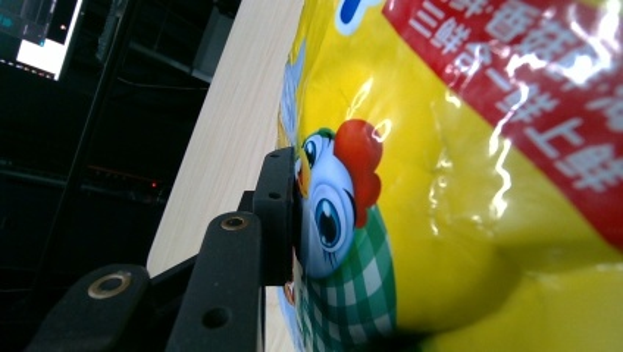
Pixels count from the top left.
What's the additional depth of the point at x=60, y=178 compared with the point at x=357, y=197?
(a) 1.40m
(b) 2.49m

a

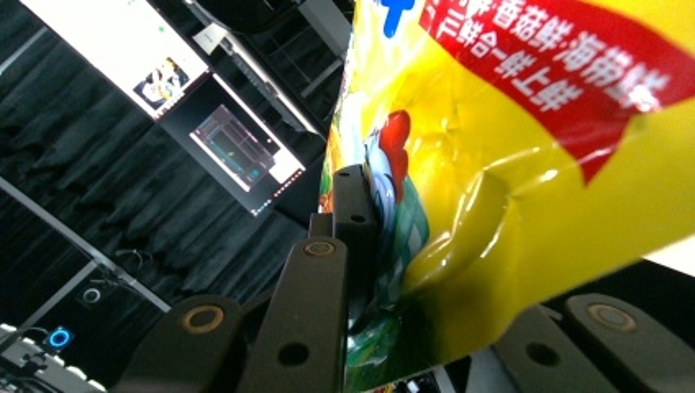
What's the additional depth of the point at x=135, y=184 compared with the point at x=515, y=131?
(a) 1.08m
(b) 7.39m
(c) 2.05m
(d) 3.90m

c

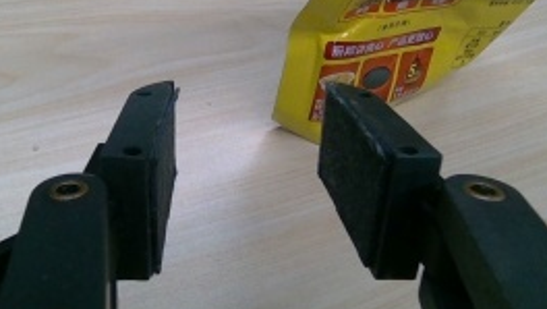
What's the additional depth of the point at x=257, y=69 compared with the point at x=239, y=245?
(a) 0.07m
(b) 0.05m
(c) 0.04m
(d) 0.03m

b

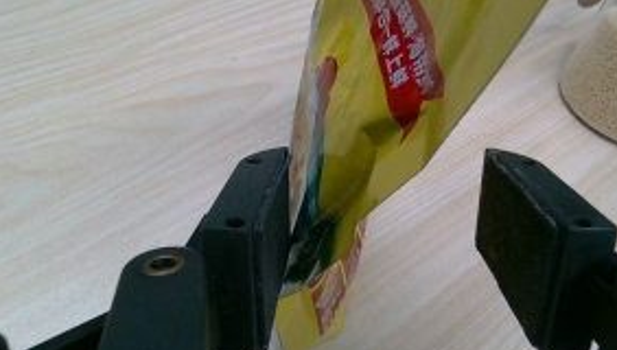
What's the additional depth of the point at x=438, y=176 compared with the point at x=12, y=316?

0.05m

